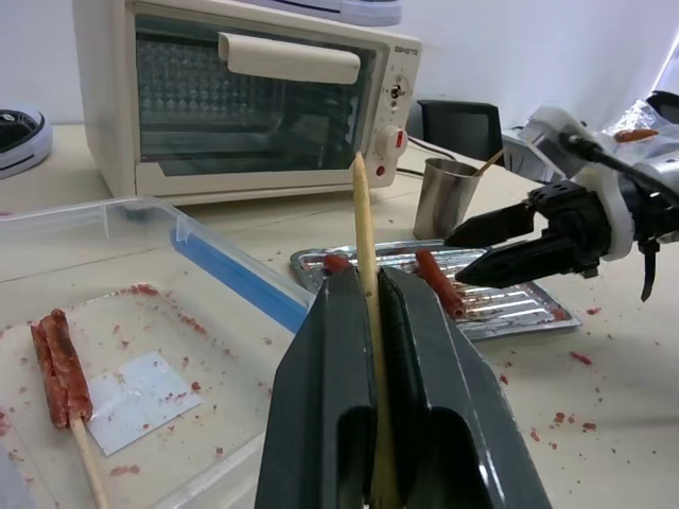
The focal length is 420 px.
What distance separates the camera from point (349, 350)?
6.6cm

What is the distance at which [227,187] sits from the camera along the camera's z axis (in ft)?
1.304

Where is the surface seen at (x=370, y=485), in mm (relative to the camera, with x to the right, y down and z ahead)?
(5, 35, 64)

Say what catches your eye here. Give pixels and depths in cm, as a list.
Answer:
- steel cup (445, 195): 45.2 cm
- wooden skewer (363, 211): 12.1 cm

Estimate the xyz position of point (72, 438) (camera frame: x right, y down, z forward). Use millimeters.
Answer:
(-121, 84, 192)

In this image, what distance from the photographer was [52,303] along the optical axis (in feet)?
0.879

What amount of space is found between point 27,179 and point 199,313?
0.294 metres

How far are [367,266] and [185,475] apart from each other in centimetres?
14.9

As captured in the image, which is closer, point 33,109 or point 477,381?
point 477,381

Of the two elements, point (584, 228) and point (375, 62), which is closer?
point (584, 228)

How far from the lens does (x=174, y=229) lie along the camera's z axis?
1.088ft

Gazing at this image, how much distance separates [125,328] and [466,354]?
0.248 metres

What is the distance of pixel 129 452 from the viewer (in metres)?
0.190

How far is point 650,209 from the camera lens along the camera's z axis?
0.277 metres

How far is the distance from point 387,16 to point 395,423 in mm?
510

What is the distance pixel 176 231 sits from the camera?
0.328 meters

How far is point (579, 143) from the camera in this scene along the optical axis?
287 mm

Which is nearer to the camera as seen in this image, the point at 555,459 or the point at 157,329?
the point at 555,459
